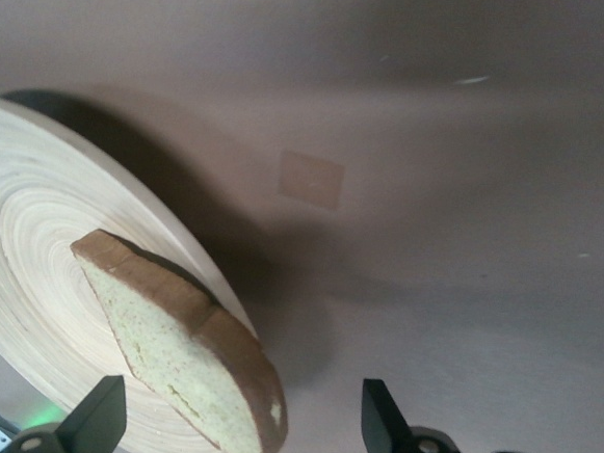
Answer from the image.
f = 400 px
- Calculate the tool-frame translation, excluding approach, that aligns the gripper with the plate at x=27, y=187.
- 13.9 centimetres left, then 8.3 centimetres up.
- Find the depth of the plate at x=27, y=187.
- ~24.4 centimetres.
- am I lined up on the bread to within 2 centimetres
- No.
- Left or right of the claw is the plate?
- Left.
